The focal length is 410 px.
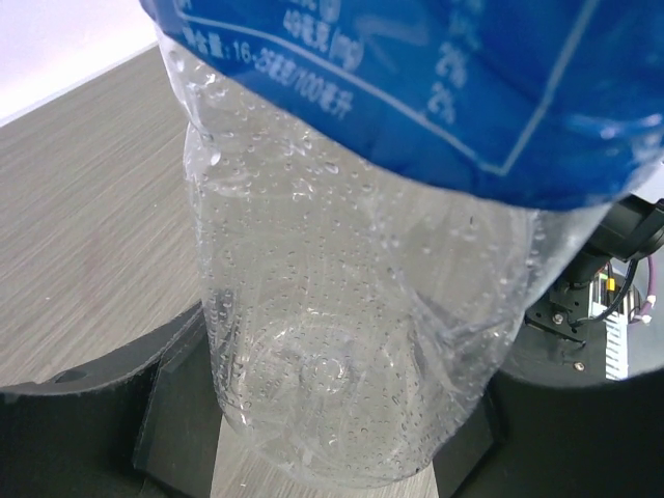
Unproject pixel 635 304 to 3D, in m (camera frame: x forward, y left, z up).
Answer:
(0.493, -0.370, -0.065)

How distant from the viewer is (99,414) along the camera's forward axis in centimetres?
6.2

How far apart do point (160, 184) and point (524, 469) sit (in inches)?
20.99

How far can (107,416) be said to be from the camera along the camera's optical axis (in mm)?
64

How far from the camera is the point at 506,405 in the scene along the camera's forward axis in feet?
0.235

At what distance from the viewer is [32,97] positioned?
1.963 feet

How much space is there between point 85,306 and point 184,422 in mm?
371

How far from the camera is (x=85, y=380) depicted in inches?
2.89

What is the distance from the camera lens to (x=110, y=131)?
572 millimetres

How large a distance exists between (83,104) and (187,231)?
1.017 ft

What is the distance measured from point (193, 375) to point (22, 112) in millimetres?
667

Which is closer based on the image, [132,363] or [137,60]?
[132,363]

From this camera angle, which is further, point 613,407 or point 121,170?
point 121,170

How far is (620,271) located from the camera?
0.532 meters

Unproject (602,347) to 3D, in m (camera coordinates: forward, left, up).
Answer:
(0.446, -0.298, -0.106)

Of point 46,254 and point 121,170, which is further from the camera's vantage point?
point 121,170

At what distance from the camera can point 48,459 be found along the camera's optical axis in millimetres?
51

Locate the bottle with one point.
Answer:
(343,311)
